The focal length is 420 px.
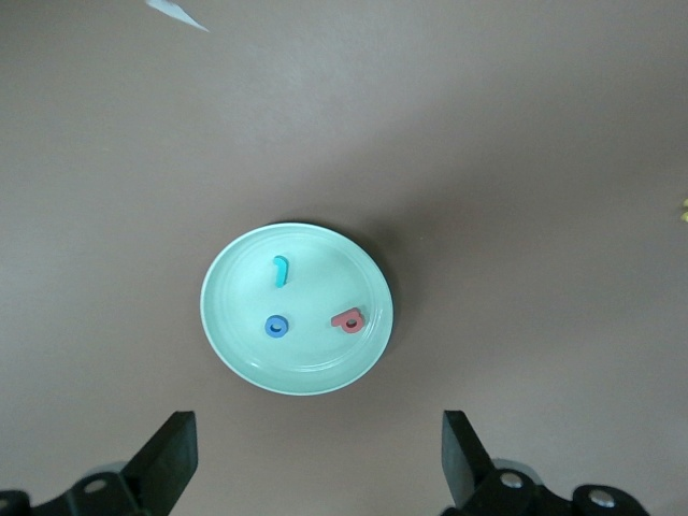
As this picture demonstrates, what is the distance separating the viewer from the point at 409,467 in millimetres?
518

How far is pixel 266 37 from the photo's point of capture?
361mm

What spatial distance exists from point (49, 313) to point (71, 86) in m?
0.24

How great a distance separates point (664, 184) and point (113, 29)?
0.53 metres

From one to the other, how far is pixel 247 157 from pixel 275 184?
3.6cm

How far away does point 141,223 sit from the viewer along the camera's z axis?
418 mm

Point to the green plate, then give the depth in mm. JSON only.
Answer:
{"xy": [324, 264], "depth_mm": 422}

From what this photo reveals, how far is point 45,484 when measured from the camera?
53.4 centimetres

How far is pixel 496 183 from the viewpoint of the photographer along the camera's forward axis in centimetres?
40.2

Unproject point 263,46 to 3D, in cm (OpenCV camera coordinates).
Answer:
(-7.3, -19.0, 36.3)

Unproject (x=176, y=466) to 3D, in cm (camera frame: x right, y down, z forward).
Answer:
(-5.5, 6.5, 13.2)

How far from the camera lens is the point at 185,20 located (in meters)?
0.36

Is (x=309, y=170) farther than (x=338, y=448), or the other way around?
(x=338, y=448)

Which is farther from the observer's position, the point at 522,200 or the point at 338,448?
the point at 338,448

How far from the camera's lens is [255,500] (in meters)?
0.54

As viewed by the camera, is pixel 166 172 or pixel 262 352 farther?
pixel 262 352

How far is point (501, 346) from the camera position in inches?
18.16

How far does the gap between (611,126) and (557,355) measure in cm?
24.4
